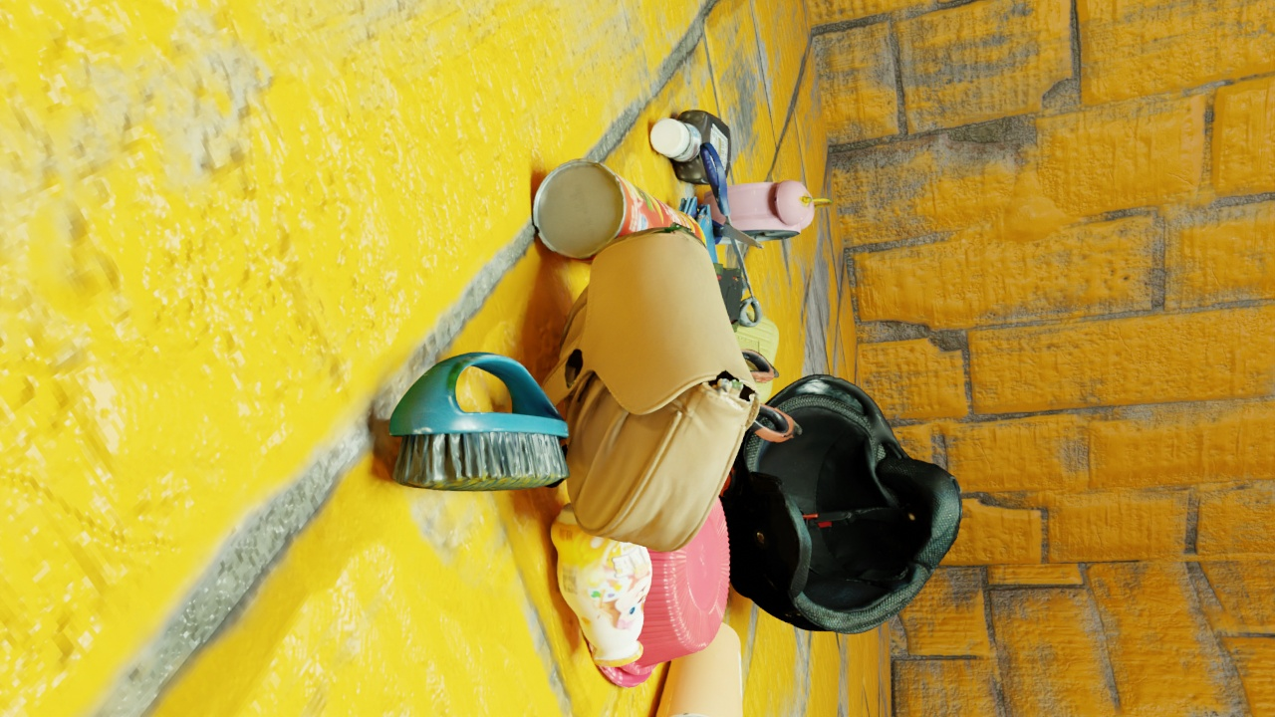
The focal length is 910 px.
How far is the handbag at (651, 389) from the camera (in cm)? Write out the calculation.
Edges: (615, 241), (682, 547)
Actual size across the line of sight ≈ 19.7 cm
Apparent size = √((682 - 615)² + (547 - 241)²) = 313 px
Depth = focal length · actual size / apparent size = 910 · 19.7 / 313 = 57.3 cm
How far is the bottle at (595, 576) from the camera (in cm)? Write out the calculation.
Edges: (571, 507), (595, 663)
Actual size across the line of sight ≈ 10.6 cm
Apparent size = √((595 - 571)² + (663 - 507)²) = 158 px
Depth = focal length · actual size / apparent size = 910 · 10.6 / 158 = 61.1 cm
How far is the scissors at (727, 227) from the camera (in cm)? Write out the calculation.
Edges: (703, 143), (754, 296)
Actual size across the line of sight ≈ 16.8 cm
Apparent size = √((754 - 703)² + (296 - 143)²) = 161 px
Depth = focal length · actual size / apparent size = 910 · 16.8 / 161 = 95.0 cm
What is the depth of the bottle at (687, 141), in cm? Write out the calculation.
Edges: (650, 143), (731, 143)
Actual size across the line of sight ≈ 8.8 cm
Apparent size = 731 - 650 = 81 px
Depth = focal length · actual size / apparent size = 910 · 8.8 / 81 = 98.9 cm
